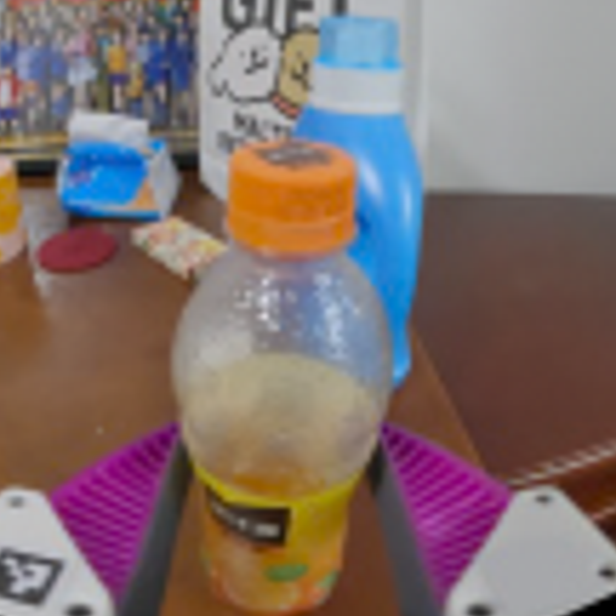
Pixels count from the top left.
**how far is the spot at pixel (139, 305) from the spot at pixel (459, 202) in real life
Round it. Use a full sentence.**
Measured point to point, the spot at pixel (459, 202) and the spot at pixel (139, 305) are 24 inches apart.

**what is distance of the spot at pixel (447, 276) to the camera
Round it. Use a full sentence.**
Looking through the camera, the spot at pixel (447, 276) is about 25 inches away.

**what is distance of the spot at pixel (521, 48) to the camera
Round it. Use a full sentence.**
The spot at pixel (521, 48) has a depth from the camera of 30 inches.

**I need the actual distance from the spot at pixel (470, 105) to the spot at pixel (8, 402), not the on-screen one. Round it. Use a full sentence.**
The real-world distance between the spot at pixel (470, 105) and the spot at pixel (8, 402) is approximately 33 inches.

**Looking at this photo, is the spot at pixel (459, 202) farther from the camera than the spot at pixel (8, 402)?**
Yes.

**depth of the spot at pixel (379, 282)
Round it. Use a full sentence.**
The spot at pixel (379, 282) is at a depth of 12 inches.

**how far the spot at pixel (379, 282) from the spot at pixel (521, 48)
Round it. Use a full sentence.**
The real-world distance between the spot at pixel (379, 282) and the spot at pixel (521, 48) is approximately 29 inches.

